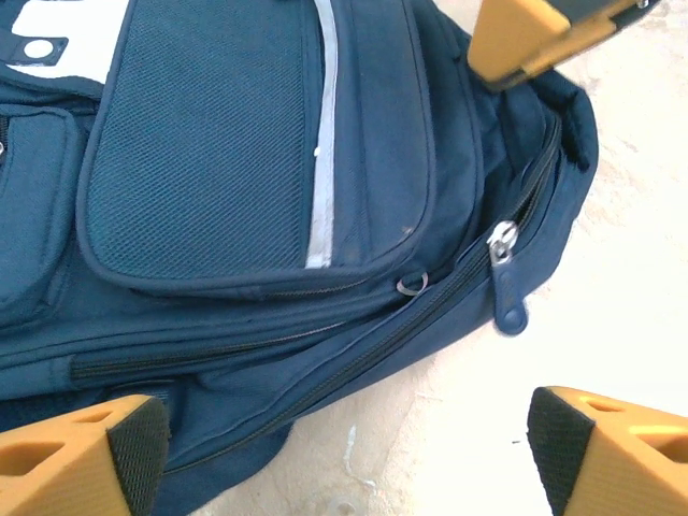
sensor-to-pixel x=558, y=284 distance (cm): 22.2
pixel x=526, y=217 depth from viewpoint (cm): 15.9
closest between pixel x=631, y=132 and pixel x=352, y=22: pixel x=352, y=22
range to pixel x=530, y=283 (cm): 16.4
depth reading for pixel x=640, y=106 (cm): 28.7
